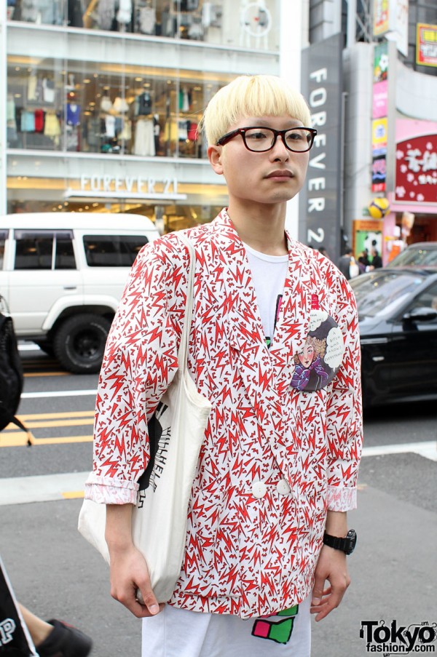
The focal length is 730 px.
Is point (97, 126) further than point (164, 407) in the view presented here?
Yes

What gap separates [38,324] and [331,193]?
53.7 feet

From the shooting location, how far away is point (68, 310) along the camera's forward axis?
1053 centimetres

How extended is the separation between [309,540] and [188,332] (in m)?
0.57

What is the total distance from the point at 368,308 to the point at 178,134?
16464 mm

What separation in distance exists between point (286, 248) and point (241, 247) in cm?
20

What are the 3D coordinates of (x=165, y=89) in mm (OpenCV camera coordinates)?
(-1651, -7491, 22938)

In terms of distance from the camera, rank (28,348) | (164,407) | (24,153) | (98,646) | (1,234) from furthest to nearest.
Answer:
(24,153) > (28,348) > (1,234) > (98,646) > (164,407)

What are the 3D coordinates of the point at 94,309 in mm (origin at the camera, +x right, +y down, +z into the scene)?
(-1800, -274, 10633)

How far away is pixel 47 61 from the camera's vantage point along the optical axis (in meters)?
21.7

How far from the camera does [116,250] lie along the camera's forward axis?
1084cm

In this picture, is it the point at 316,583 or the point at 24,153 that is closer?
the point at 316,583

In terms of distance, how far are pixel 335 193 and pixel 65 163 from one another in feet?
29.4

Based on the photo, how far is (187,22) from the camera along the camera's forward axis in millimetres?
23078

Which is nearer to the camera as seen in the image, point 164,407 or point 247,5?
point 164,407

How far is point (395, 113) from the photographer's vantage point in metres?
26.4

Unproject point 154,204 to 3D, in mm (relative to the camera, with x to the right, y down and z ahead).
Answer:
(-2016, -3873, 22953)

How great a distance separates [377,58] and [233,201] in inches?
1038

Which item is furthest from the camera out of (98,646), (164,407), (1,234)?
(1,234)

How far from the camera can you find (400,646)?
325cm

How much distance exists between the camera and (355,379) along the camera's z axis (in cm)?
185

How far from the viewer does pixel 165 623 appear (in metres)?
1.62

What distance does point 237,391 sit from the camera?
1.59 m
